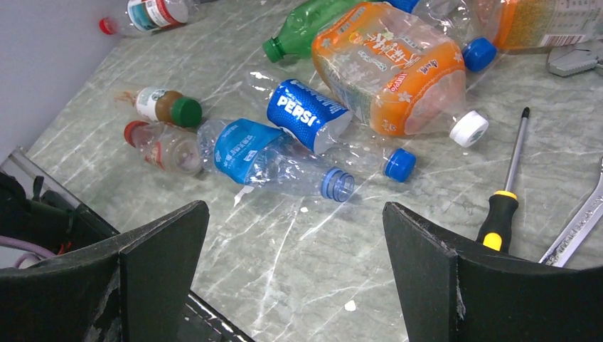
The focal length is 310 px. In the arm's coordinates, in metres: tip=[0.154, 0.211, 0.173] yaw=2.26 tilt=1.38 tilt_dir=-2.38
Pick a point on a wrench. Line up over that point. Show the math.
Wrench: at (559, 252)
Where the gripper would land: (365, 269)
Offset right in the picture: about 0.153 m
Offset up in the picture: about 0.002 m
Picture right, in the arm's axes = (cos(yaw), sin(yaw)) = (cos(2.26), sin(2.26)) = (-0.636, 0.772)
Picture up, in the arm's axes = (-sin(yaw), cos(yaw)) = (-0.772, -0.636)
Move = offset right * picture right + offset up * picture up = 0.153 * (-0.636, 0.772) + 0.002 * (-0.772, -0.636) = (-0.099, 0.117) m
New position = tip + move = (0.154, 0.211) + (-0.099, 0.117) = (0.055, 0.328) m
Distance to move = sqrt((-0.099)^2 + 0.117^2) = 0.153 m
Lined up to begin with (within 0.02 m)? 0.153 >= 0.02, so no
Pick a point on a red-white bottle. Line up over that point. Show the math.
Red-white bottle: at (164, 142)
Where the gripper would land: (365, 269)
Offset right in the picture: about -0.215 m
Offset up in the picture: about 0.148 m
Picture right, in the arm's axes = (cos(yaw), sin(yaw)) = (cos(2.26), sin(2.26)) = (-0.636, 0.772)
Picture up, in the arm's axes = (-sin(yaw), cos(yaw)) = (-0.772, -0.636)
Move = offset right * picture right + offset up * picture up = -0.215 * (-0.636, 0.772) + 0.148 * (-0.772, -0.636) = (0.022, -0.260) m
New position = tip + move = (0.154, 0.211) + (0.022, -0.260) = (0.176, -0.049) m
Distance to move = sqrt(0.022^2 + (-0.260)^2) = 0.261 m
Lined up to begin with (within 0.02 m)? 0.261 >= 0.02, so no
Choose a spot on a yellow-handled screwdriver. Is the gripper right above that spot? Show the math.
Yellow-handled screwdriver: at (495, 231)
Where the gripper would land: (365, 269)
Offset right in the picture: about 0.110 m
Offset up in the picture: about 0.018 m
Picture right, in the arm's axes = (cos(yaw), sin(yaw)) = (cos(2.26), sin(2.26)) = (-0.636, 0.772)
Picture up, in the arm's axes = (-sin(yaw), cos(yaw)) = (-0.772, -0.636)
Move = offset right * picture right + offset up * picture up = 0.110 * (-0.636, 0.772) + 0.018 * (-0.772, -0.636) = (-0.084, 0.073) m
New position = tip + move = (0.154, 0.211) + (-0.084, 0.073) = (0.070, 0.284) m
Distance to move = sqrt((-0.084)^2 + 0.073^2) = 0.111 m
Lined up (within 0.02 m)? 0.111 >= 0.02, so no
